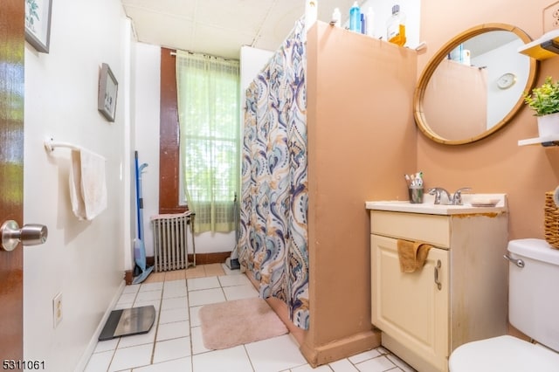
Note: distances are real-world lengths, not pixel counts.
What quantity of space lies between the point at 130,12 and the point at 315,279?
282 cm

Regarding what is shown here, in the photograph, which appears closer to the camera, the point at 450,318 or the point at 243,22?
the point at 450,318

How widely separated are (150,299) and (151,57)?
2576mm

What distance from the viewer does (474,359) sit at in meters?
0.86

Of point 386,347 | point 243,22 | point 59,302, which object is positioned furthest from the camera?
point 243,22

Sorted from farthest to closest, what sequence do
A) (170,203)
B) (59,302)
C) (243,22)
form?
(170,203)
(243,22)
(59,302)

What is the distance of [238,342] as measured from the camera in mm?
1548

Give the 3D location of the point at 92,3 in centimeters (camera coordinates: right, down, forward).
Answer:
(-113, -110, 156)

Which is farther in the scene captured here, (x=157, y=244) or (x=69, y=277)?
(x=157, y=244)

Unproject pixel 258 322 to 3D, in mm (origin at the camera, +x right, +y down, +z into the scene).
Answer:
(-148, 943, 1778)

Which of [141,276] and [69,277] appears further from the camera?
[141,276]

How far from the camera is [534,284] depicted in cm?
97

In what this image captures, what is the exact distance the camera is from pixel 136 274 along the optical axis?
8.64ft

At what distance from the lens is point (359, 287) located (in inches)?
58.3

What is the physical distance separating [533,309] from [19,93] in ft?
5.60

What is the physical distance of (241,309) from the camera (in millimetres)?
1965

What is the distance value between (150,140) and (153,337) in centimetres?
210

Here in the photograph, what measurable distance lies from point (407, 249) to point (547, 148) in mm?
722

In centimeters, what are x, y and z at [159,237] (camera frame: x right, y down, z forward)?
(-131, 57, 281)

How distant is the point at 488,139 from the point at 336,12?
1.04 m

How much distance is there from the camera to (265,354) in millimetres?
1452

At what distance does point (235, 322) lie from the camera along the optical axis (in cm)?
177

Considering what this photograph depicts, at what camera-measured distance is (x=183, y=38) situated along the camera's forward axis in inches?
110
